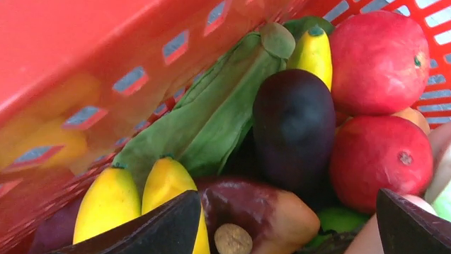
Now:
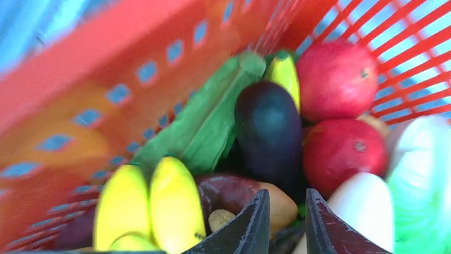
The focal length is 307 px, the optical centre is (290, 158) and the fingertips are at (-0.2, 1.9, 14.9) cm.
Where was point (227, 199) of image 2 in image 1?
[237, 210]
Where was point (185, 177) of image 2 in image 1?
[186, 187]
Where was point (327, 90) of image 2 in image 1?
[369, 80]
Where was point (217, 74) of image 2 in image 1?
[231, 52]
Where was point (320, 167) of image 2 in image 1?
[352, 179]
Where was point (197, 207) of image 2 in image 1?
[201, 223]
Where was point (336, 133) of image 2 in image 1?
[377, 138]
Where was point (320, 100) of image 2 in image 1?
[358, 91]
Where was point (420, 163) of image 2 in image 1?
out of view
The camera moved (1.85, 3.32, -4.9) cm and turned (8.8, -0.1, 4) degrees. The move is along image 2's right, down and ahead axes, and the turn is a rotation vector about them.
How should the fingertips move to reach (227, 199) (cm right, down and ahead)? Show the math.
Same point in image 1: (237, 210)
Lens distortion: small
With the camera's turn undone = (237, 210) rotated by (-8.8, 0.1, -4) degrees = (241, 264)
Parallax in y = 264 - 199 = 65 px
Pixels from centre = 264 - 158 = 106 px
Depth = (focal length * move down - pixels from centre * move ahead) / parallax = (307 * 3.32 - 106 * (-4.9)) / 65 = (1019.24 - (-519.4)) / 65 = 1538.64 / 65 = 23.7 cm
Right of the camera = (x - centre x) * depth / focal length = (227 - 290) * 23.7 / 307 = -4.9 cm
Down from the camera = (y - centre y) * depth / focal length = (199 - 158) * 23.7 / 307 = 3.2 cm
From the fingertips = (right, down, depth) - fingertips = (-4.9, 3.2, 23.7) - (-0.2, 1.9, 14.9) = (-4.7, 1.3, 8.8) cm
Would the fingertips close on that exact spot? no
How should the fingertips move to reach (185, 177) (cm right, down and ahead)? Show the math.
Same point in image 1: (186, 187)
Lens distortion: small
With the camera's turn undone = (186, 187) rotated by (-8.8, 0.1, -4) degrees = (188, 243)
Parallax in y = 243 - 177 = 66 px
Pixels from centre = 243 - 158 = 85 px
Depth = (focal length * move down - pixels from centre * move ahead) / parallax = (307 * 3.32 - 85 * (-4.9)) / 66 = (1019.24 - (-416.5)) / 66 = 1435.74 / 66 = 21.8 cm
Right of the camera = (x - centre x) * depth / focal length = (185 - 290) * 21.8 / 307 = -7.5 cm
Down from the camera = (y - centre y) * depth / focal length = (177 - 158) * 21.8 / 307 = 1.3 cm
From the fingertips = (right, down, depth) - fingertips = (-7.5, 1.3, 21.8) - (-0.2, 1.9, 14.9) = (-7.3, -0.6, 6.9) cm
Would the fingertips close on that exact spot? no
